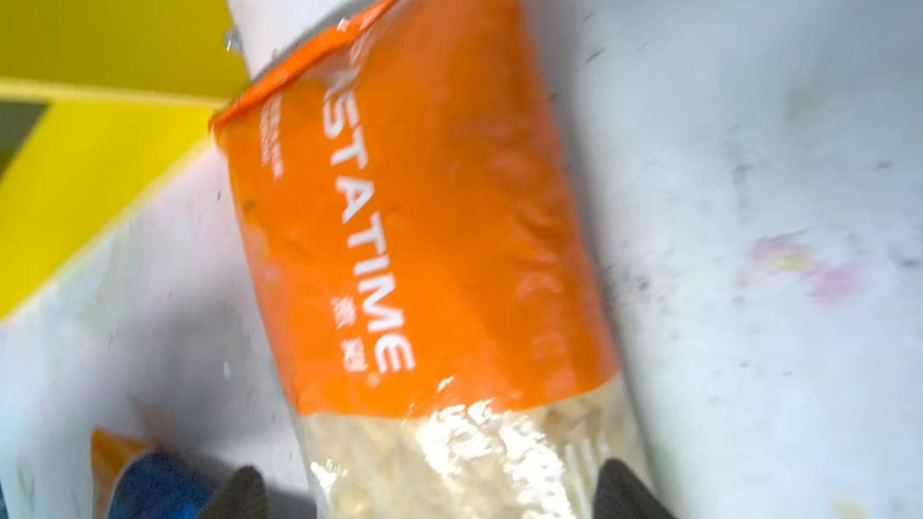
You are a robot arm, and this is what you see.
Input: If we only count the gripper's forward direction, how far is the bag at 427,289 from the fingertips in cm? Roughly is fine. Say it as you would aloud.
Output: seven centimetres
